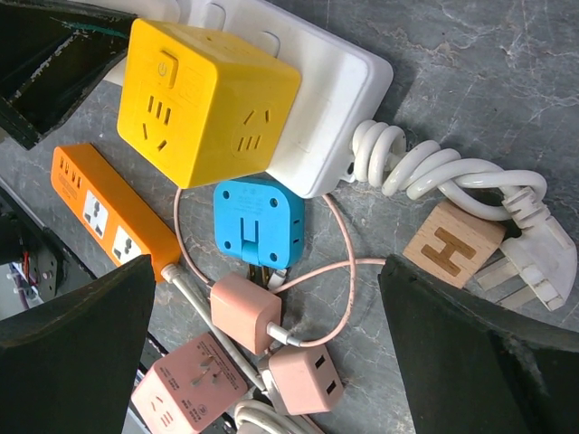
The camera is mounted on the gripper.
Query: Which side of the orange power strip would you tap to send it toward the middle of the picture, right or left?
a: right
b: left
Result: b
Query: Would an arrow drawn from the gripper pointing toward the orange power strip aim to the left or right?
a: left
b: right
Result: a
